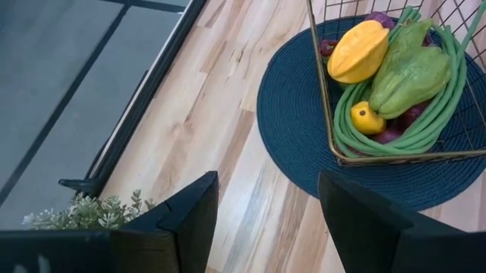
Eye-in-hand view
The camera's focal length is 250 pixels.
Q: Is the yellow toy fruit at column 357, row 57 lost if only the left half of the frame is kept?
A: yes
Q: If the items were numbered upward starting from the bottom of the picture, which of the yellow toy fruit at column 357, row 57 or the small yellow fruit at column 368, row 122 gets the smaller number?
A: the small yellow fruit
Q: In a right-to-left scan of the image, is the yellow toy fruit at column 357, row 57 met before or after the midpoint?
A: before
